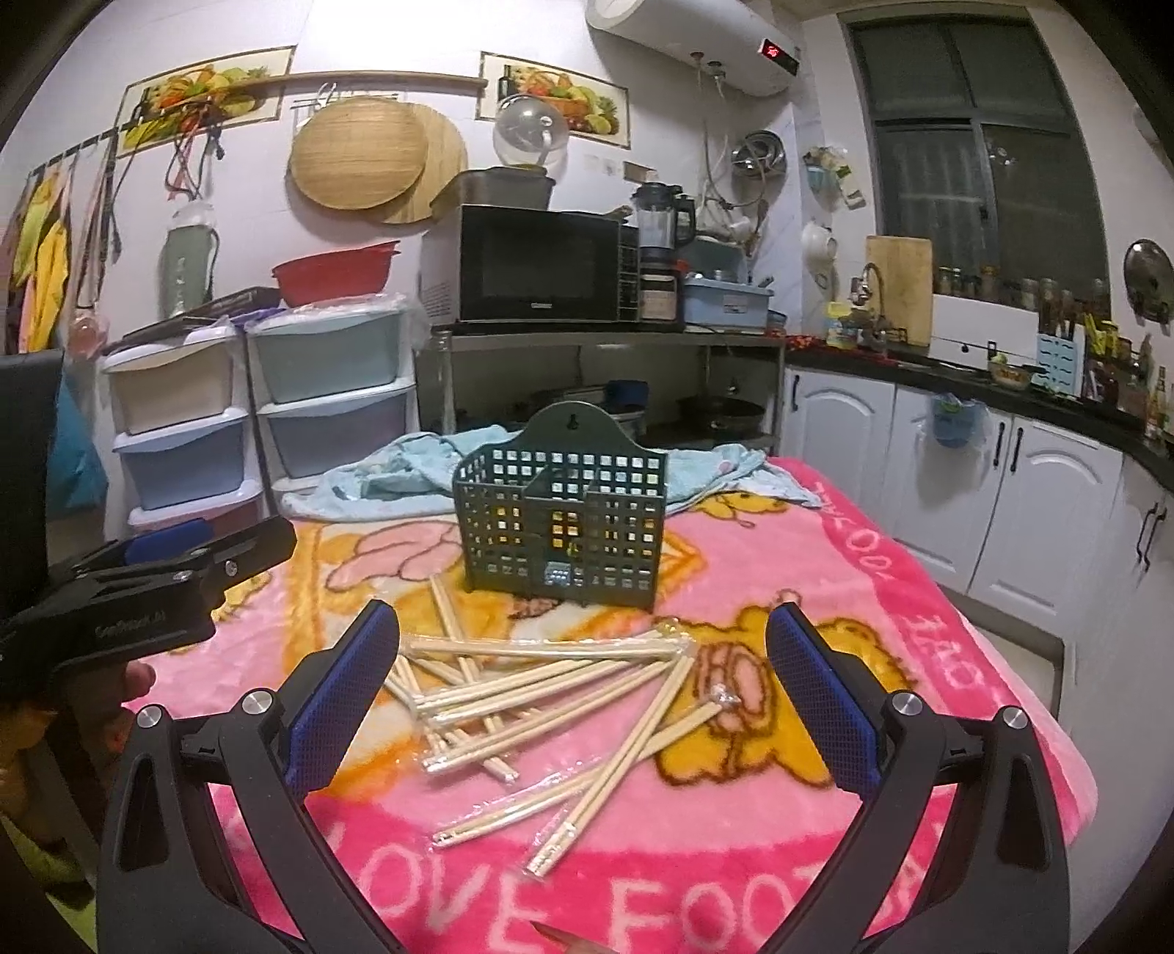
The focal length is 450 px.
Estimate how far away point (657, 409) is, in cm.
166.3
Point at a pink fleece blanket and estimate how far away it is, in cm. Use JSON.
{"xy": [719, 829], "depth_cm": 17.7}
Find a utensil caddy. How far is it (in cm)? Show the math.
Location: (560, 508)
Endpoints: (453, 490), (664, 511)
Span in the image = sqrt((664 - 453)**2 + (511 - 490)**2) = 212 px
Actual span ~ 17.4 cm
Depth = focal length * actual span / span in the image = 450 * 17.4 / 212 = 36.9 cm
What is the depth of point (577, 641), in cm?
33.2
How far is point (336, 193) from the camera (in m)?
0.85
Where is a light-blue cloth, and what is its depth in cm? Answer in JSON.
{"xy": [405, 478], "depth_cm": 59.6}
